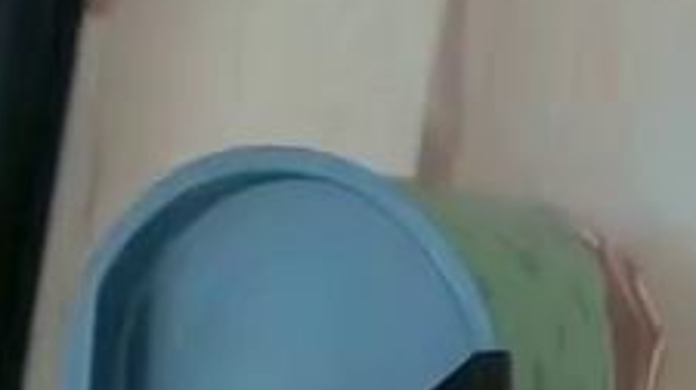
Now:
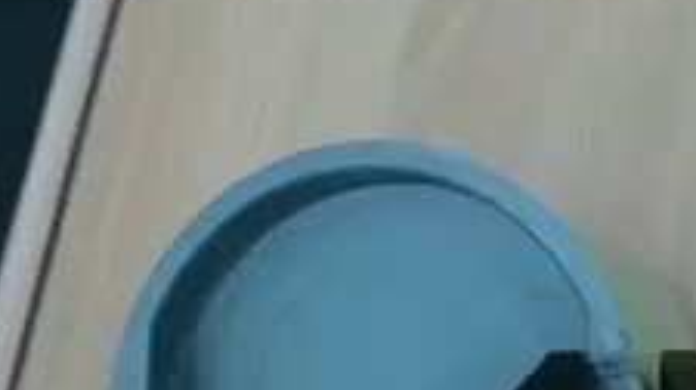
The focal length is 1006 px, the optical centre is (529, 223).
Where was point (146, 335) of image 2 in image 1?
moved
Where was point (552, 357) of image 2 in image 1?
on the gripper
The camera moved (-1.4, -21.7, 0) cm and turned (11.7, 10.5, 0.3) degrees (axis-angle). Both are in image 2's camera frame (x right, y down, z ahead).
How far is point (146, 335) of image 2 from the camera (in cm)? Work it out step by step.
In image 1: it moved, so can't triangulate
Depth by eye ≈ 11.6 cm
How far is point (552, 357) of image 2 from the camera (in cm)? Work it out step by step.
In image 1: it moves with the camera, so can't triangulate
Depth by eye ≈ 10.6 cm
